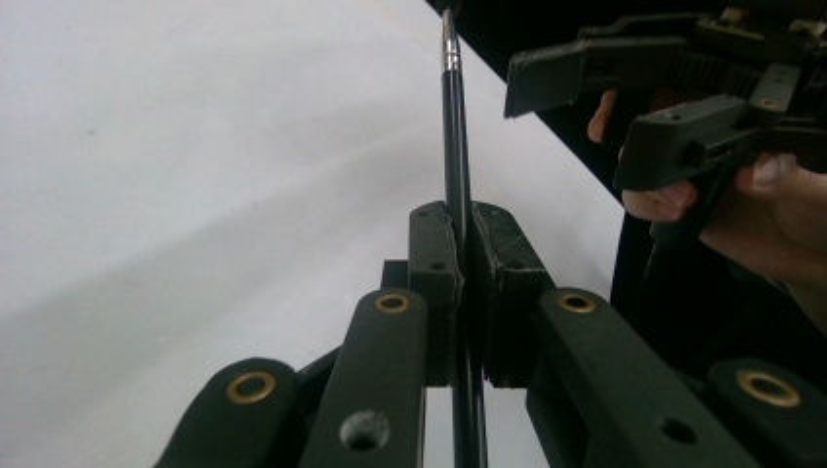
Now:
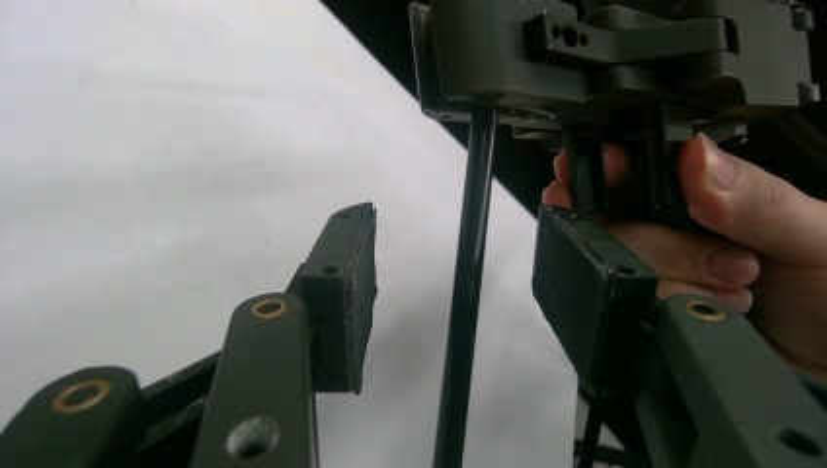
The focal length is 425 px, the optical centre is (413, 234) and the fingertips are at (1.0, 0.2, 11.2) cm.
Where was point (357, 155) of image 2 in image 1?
[409, 100]
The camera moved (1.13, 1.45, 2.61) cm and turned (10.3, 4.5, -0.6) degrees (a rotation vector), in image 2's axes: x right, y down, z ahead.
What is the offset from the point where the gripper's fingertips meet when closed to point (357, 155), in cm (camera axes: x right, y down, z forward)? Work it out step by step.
Same point in image 1: (409, 100)
Lens distortion: small
Without the rotation = (409, 100) rotated by (-10.3, -4.5, 0.6) degrees = (377, 180)
Parallax in y = 180 - 155 = 25 px
Pixels from centre = 180 - 234 = -54 px
Depth = (focal length * move down - pixels from centre * move ahead) / parallax = (425 * 1.45 - (-54) * 2.61) / 25 = (616.25 - (-140.94)) / 25 = 757.19 / 25 = 30.3 cm
Right of the camera = (x - centre x) * depth / focal length = (357 - 413) * 30.3 / 425 = -4.0 cm
Down from the camera = (y - centre y) * depth / focal length = (155 - 234) * 30.3 / 425 = -5.6 cm
Offset = (right, down, depth) - fingertips = (-4.0, -5.6, 30.3) - (1.0, 0.2, 11.2) = (-5.0, -5.8, 19.1) cm
Would closing now pinch that exact spot? no
